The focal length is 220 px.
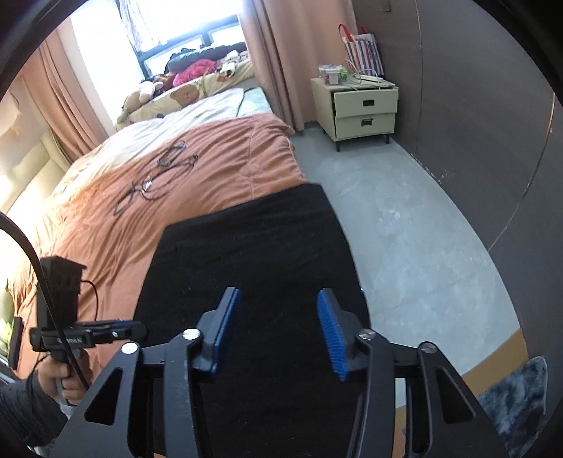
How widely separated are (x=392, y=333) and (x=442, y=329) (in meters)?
0.208

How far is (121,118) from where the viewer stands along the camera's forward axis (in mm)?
1109

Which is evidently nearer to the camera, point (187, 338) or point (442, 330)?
point (187, 338)

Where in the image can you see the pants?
(253, 254)

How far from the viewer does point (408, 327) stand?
0.664m

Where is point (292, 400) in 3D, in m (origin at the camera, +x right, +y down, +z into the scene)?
(0.013, 0.158, 0.175)

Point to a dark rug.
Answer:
[517,395]

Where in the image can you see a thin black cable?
[158,176]

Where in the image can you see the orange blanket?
(211, 159)

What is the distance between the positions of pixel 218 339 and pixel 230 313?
0.071 feet

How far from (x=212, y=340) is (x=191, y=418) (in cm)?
3.8

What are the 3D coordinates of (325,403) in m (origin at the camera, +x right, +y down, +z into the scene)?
(0.043, 0.154, 0.163)

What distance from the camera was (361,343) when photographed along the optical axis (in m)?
0.073

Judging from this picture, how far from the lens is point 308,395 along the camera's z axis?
17.4 cm

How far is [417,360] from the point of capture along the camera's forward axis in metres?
0.062

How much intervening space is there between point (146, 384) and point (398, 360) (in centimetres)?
9.5

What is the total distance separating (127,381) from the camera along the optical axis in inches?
1.96

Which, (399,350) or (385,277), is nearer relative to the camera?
(399,350)

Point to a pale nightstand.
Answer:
[362,109]

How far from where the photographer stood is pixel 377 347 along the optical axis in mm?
68

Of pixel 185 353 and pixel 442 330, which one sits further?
pixel 442 330

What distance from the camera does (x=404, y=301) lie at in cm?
72.7
